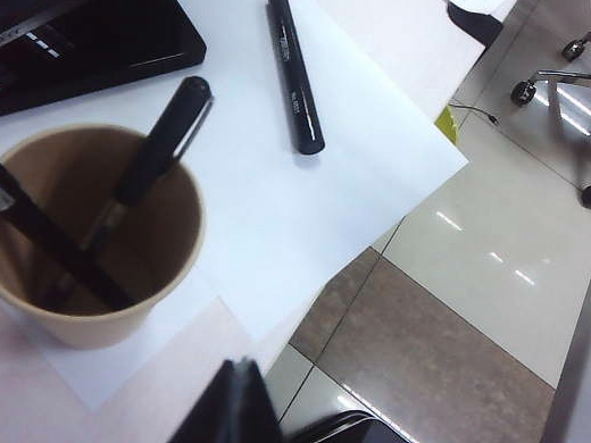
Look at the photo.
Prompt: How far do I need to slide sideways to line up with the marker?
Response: right 8mm

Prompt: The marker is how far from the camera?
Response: 352mm

